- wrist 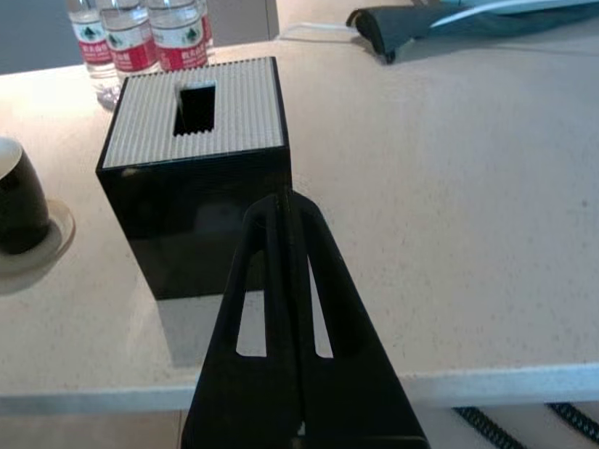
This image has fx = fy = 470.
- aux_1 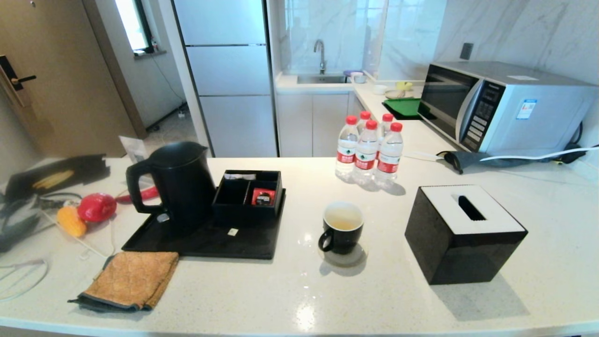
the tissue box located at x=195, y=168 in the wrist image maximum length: 18.5 cm
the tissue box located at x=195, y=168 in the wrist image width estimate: 12.6 cm
